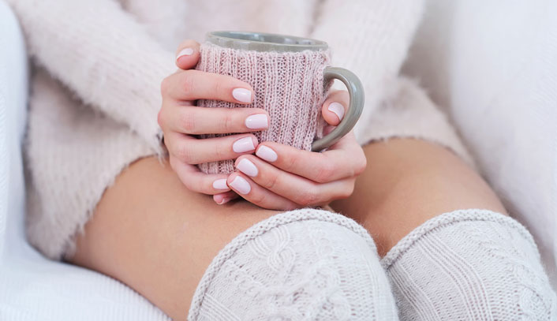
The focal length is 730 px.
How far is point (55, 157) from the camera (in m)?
0.644
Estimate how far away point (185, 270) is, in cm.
53.4
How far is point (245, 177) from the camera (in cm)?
51.7
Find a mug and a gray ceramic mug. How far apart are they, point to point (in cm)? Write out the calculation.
Mug: pixel (281, 87), depth ≈ 49.7 cm
Gray ceramic mug: pixel (298, 47), depth ≈ 49.1 cm
Offset in the image plane ≈ 2.8 cm
Depth offset = 49.7 − 49.1 = 0.6 cm
Distance = √(offset in the image plane² + depth offset²) = √(2.8² + 0.6²) = 2.9 cm
